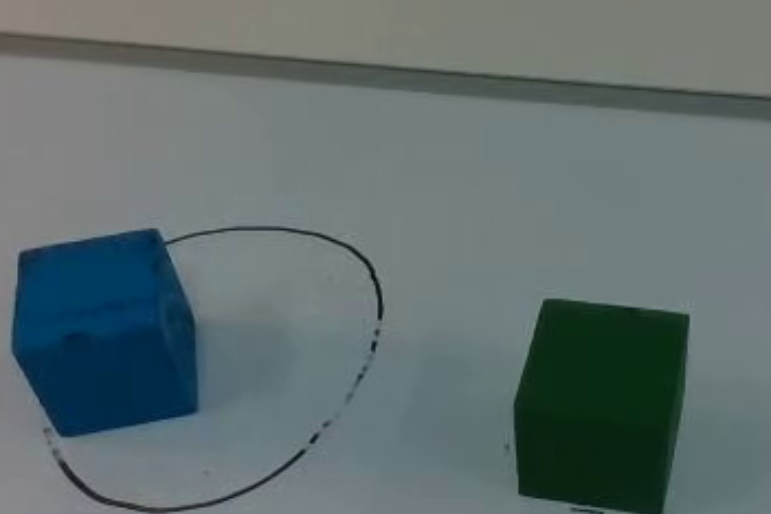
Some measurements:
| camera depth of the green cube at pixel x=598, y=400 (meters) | 0.410 |
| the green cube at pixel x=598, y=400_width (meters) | 0.050 |
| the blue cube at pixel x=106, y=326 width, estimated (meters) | 0.063 |
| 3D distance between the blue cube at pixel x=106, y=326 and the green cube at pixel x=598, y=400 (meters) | 0.166 |
